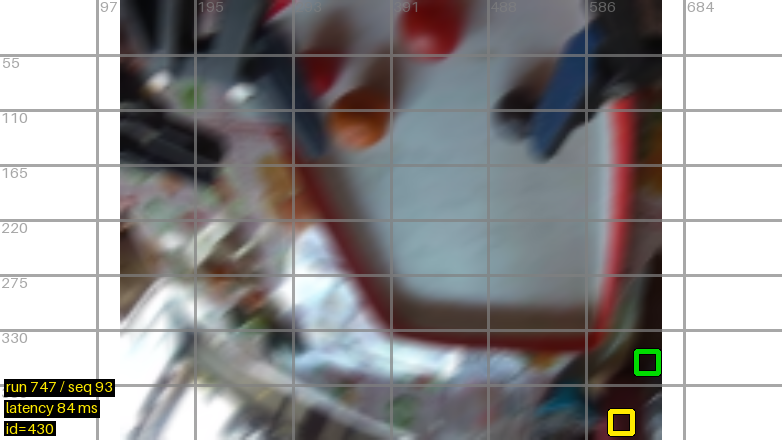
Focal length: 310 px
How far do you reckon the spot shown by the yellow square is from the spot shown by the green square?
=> roughly 8.6 cm
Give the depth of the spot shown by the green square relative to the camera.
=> roughly 26.3 cm
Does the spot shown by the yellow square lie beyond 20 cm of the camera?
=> yep
